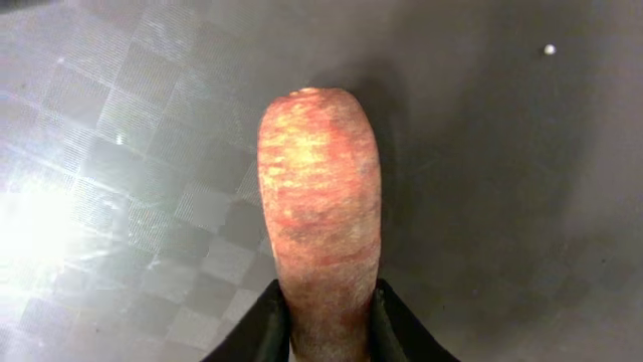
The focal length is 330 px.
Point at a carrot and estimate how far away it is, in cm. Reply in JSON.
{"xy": [317, 161], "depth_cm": 6.4}
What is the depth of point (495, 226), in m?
0.10
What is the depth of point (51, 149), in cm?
8.1
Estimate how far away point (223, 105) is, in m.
0.08
